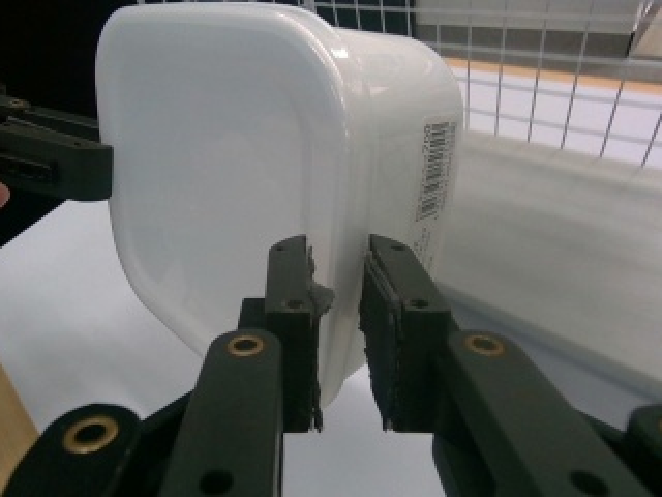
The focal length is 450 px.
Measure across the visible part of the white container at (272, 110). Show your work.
Real size ≈ 12.9 cm
Edge pixels: (117, 151), (437, 240)
Size in the image = √((437 - 117)² + (240 - 151)²) = 332 px
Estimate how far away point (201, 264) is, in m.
0.176
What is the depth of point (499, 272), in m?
0.278
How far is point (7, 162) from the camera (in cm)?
16.0
